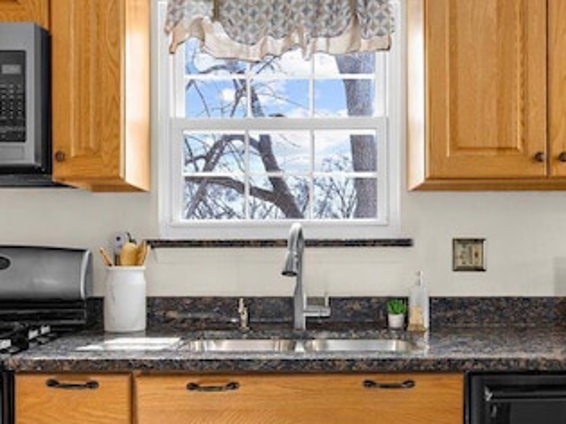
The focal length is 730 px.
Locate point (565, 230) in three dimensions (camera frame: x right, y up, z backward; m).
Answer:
(1.01, -0.07, -2.57)

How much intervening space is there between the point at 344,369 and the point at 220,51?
1243 mm

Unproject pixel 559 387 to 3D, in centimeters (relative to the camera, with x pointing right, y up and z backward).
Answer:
(71, -45, -183)

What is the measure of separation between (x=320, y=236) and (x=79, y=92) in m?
0.95

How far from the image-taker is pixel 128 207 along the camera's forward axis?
8.73 ft

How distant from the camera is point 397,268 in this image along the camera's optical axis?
8.55 ft

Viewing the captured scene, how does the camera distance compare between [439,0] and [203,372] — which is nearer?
[203,372]

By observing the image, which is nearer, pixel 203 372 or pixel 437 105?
pixel 203 372

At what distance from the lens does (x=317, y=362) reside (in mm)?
1874

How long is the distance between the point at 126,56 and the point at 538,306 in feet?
5.32

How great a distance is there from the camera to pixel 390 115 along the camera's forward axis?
2.70m

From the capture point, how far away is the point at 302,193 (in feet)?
9.01

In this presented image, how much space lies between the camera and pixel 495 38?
7.42 feet

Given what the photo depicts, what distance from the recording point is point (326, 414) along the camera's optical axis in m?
1.87

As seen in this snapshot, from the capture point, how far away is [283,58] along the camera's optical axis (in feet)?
9.10

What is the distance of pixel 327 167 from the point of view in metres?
2.74

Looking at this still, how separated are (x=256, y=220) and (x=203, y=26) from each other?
0.70 metres

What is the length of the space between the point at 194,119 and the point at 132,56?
0.40 metres

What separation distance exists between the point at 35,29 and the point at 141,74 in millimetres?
395

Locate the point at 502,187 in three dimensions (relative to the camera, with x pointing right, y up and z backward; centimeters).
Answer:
(75, 8, -248)

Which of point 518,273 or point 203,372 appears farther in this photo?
point 518,273
